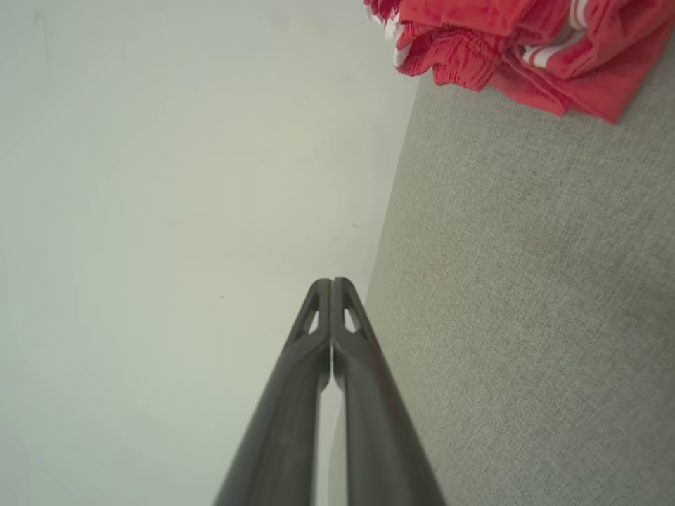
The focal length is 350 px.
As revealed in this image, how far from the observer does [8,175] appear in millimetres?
498

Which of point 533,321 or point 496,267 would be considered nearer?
point 533,321

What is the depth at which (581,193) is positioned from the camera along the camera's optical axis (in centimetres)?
16.6

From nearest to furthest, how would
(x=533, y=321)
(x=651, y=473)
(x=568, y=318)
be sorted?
(x=651, y=473), (x=568, y=318), (x=533, y=321)

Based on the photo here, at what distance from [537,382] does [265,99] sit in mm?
544

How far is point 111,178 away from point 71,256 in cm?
14.7

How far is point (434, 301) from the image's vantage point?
30.0cm

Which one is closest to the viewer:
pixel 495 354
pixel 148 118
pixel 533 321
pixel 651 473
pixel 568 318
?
pixel 651 473

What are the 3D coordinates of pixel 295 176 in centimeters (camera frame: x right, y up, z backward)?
(-7.0, 12.8, -59.0)

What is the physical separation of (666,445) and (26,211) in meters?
0.728

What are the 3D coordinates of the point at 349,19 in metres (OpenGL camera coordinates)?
(0.017, 0.353, -0.539)

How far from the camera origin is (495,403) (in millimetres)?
200

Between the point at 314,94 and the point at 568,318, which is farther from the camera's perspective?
the point at 314,94

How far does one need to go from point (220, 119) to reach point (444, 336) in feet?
1.567

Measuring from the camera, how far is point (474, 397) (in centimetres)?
22.1

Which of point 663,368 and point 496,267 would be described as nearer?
point 663,368

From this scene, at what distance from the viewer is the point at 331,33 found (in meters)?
0.543

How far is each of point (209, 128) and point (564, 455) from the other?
58.4cm

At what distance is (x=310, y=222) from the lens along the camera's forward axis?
0.602 m

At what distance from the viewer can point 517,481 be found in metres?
0.175

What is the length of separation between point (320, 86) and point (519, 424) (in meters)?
0.537

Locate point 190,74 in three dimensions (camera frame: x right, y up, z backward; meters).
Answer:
(-0.221, 0.269, -0.535)

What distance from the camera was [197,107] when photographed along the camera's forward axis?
54.6 cm
